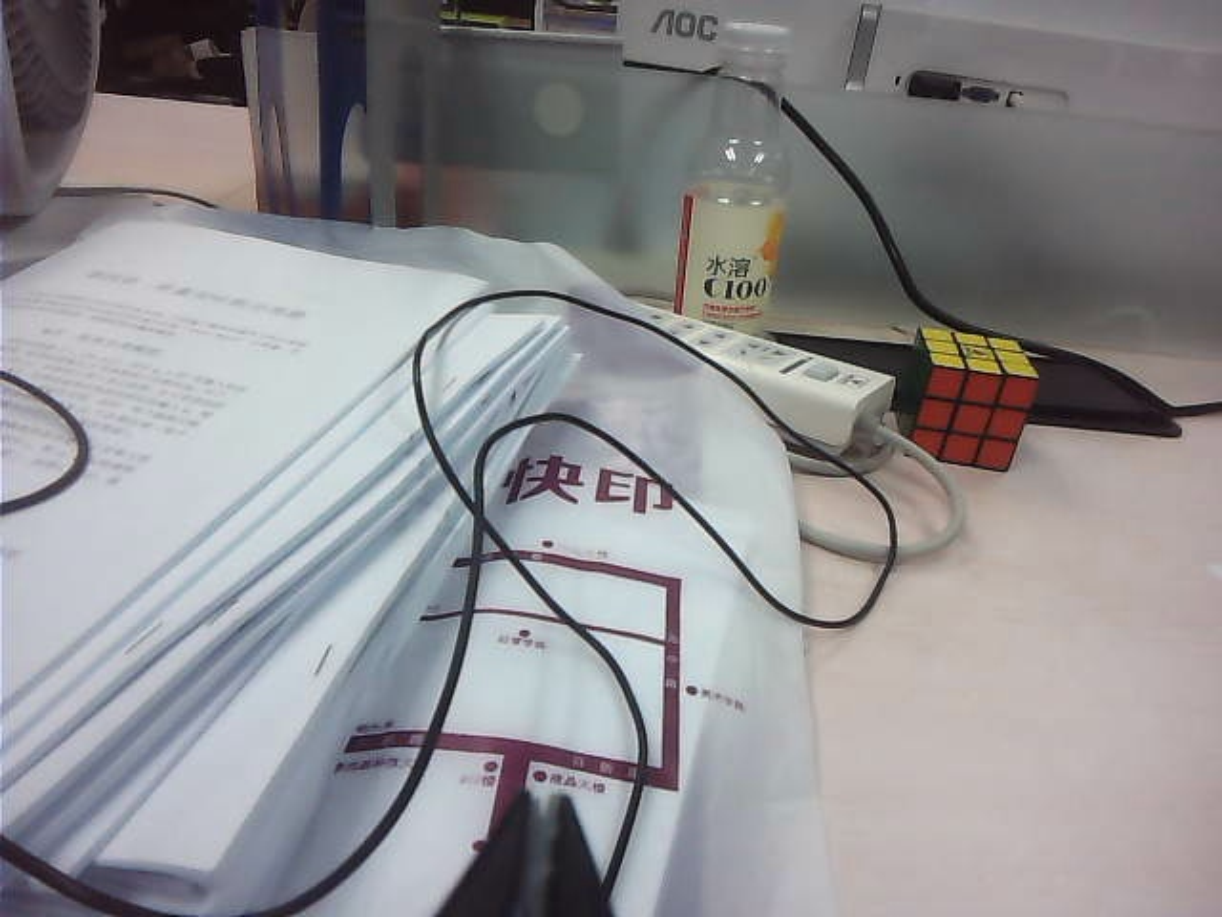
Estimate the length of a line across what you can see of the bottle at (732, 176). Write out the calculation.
True size ≈ 5.8 cm
Edges: (694, 173), (788, 181)
Size in pixels = √((788 − 694)² + (181 − 173)²) = 94 px
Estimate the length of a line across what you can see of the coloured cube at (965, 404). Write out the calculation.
True size ≈ 7.6 cm
Edges: (956, 463), (976, 335)
Size in pixels = √((976 − 956)² + (463 − 335)²) = 130 px
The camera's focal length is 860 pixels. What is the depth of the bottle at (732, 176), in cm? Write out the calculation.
Depth = focal length × true size / size in pixels = 860 × 5.8 / 94 = 53.1 cm
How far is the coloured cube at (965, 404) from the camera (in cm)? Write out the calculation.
Depth = focal length × true size / size in pixels = 860 × 7.6 / 130 = 50.3 cm
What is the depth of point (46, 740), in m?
0.187
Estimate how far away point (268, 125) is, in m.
0.604
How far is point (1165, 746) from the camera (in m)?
0.323
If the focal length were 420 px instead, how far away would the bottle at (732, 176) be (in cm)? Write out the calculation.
Depth = focal length × true size / size in pixels = 420 × 5.8 / 94 = 25.9 cm
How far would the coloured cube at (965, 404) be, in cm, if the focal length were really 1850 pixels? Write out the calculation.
Depth = focal length × true size / size in pixels = 1850 × 7.6 / 130 = 108.2 cm
